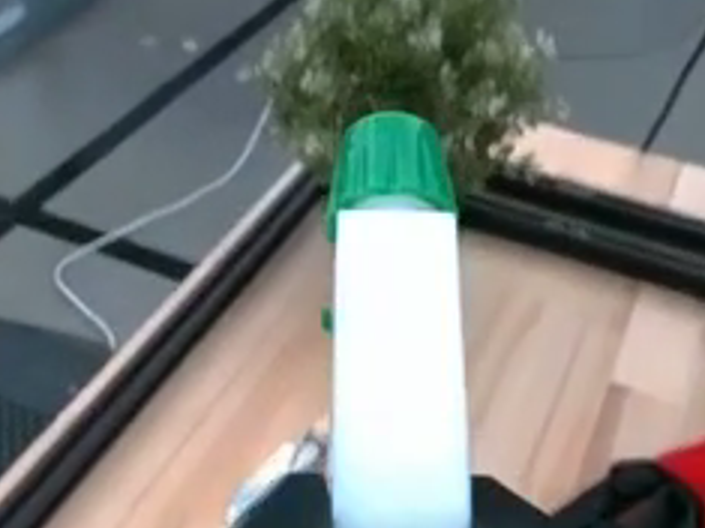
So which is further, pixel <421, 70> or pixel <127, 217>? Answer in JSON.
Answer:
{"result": "pixel <127, 217>"}
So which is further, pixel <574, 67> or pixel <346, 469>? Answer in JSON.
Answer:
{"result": "pixel <574, 67>"}
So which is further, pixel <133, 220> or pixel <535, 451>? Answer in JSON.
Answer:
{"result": "pixel <133, 220>"}
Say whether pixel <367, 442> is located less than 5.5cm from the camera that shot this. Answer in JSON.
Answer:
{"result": false}
